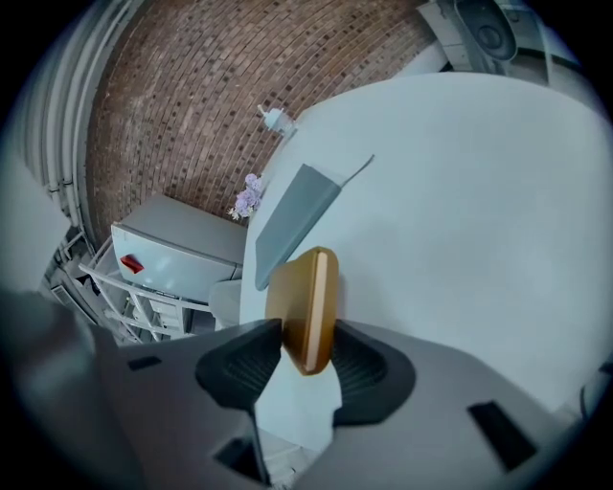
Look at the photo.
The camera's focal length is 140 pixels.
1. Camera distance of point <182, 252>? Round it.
approx. 72 centimeters
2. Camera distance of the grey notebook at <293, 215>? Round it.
approx. 23 centimeters
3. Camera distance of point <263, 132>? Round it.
approx. 92 centimeters
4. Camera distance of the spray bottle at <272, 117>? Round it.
approx. 51 centimeters
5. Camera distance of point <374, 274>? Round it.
approx. 11 centimeters
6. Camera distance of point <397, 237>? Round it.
approx. 10 centimeters
